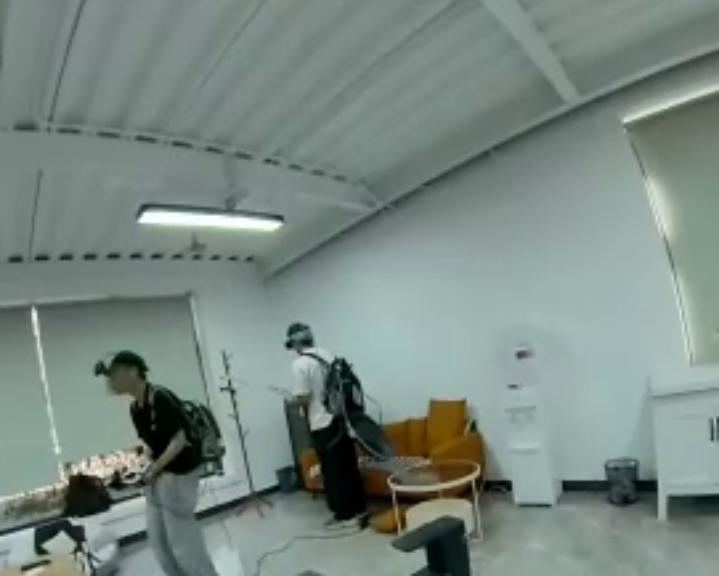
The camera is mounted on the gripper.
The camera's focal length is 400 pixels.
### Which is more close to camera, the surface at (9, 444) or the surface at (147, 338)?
surface at (9, 444)

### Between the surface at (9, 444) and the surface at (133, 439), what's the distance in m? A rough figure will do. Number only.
1.2

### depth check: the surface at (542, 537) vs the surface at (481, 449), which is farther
surface at (481, 449)

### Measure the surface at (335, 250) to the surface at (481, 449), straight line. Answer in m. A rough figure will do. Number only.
2.4

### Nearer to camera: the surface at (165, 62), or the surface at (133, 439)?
surface at (165, 62)

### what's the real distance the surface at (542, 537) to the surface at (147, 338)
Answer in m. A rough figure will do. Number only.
3.9

